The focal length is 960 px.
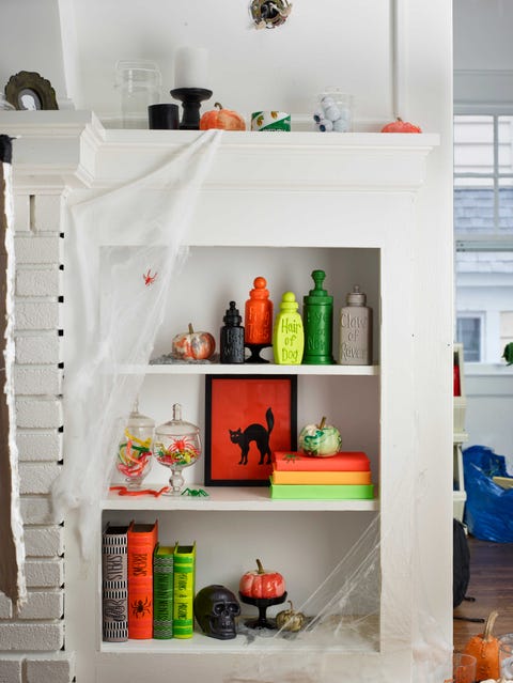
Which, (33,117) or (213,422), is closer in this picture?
(33,117)

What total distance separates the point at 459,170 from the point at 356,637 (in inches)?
126

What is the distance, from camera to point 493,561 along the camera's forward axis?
4.31 m

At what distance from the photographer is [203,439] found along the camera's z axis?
2781 mm

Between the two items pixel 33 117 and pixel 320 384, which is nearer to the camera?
pixel 33 117

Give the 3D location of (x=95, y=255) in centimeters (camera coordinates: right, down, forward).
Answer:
(-42, -22, 251)

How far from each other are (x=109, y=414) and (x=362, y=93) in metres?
1.13

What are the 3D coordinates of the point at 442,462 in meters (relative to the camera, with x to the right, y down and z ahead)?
(0.52, 0.34, 2.67)

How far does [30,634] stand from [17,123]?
1.30m

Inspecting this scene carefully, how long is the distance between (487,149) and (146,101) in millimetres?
3033

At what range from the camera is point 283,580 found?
275cm

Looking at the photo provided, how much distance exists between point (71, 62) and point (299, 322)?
932mm

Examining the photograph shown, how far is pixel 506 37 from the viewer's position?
5.07 m

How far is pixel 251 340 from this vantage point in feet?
8.75

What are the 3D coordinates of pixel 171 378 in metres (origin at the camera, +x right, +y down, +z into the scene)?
(-0.25, 0.11, 2.79)

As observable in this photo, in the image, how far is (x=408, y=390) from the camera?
2566mm

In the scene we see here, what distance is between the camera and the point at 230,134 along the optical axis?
246 cm

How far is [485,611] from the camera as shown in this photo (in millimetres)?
3562

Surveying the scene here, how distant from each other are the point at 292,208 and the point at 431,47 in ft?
2.03

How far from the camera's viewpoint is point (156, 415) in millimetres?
2783
